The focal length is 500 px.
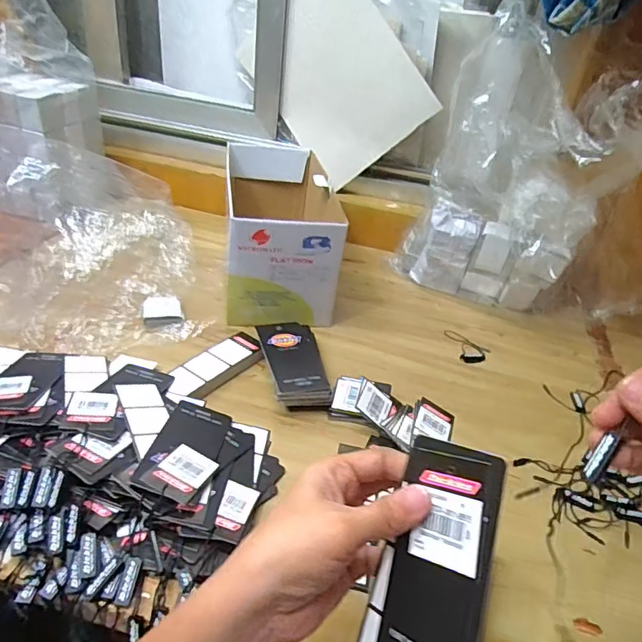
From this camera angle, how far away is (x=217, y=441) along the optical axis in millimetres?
412

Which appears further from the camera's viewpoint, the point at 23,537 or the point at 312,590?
the point at 23,537

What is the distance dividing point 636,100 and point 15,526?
64.4 centimetres

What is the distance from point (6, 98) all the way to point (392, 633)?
2.511 feet

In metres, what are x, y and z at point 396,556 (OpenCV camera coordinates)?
(0.038, 0.118, 0.249)

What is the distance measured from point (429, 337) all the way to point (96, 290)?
15.19 inches

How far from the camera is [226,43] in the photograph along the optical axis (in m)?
0.830

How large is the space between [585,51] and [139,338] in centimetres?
63.7

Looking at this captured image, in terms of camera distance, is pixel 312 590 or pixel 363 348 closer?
pixel 312 590

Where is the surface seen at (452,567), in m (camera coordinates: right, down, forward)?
(0.060, 0.112, 0.226)

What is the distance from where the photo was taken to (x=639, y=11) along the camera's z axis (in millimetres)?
574

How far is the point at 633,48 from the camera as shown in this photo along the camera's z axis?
580 mm

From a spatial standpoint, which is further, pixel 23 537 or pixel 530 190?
pixel 530 190

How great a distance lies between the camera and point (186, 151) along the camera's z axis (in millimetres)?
865

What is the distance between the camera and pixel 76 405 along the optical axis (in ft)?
1.305

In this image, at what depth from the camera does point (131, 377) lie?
0.457 meters

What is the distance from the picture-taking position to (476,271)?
2.208ft

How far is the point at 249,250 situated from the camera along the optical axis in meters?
0.526

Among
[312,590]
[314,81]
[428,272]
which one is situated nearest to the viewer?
[312,590]

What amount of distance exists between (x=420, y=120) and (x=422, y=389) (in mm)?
417

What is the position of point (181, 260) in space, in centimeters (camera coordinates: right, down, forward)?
(-14.9, -6.5, 53.2)

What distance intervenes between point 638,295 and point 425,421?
1.204 ft

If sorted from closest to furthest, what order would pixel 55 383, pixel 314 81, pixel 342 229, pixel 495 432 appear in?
pixel 55 383 → pixel 495 432 → pixel 342 229 → pixel 314 81
